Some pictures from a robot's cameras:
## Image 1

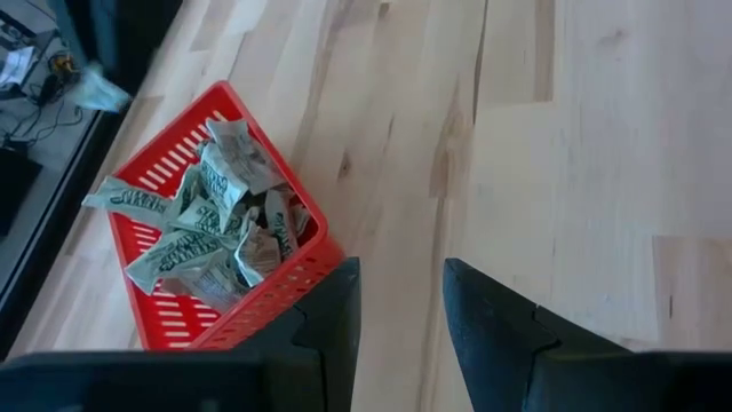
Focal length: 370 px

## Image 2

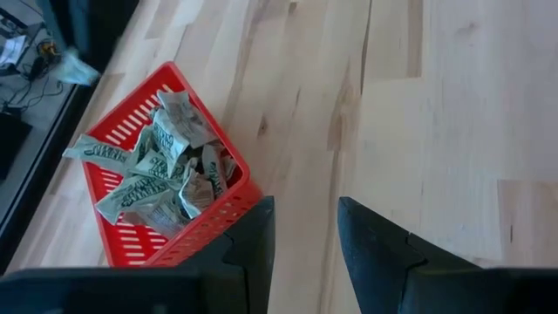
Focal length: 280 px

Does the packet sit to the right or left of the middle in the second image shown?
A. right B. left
B. left
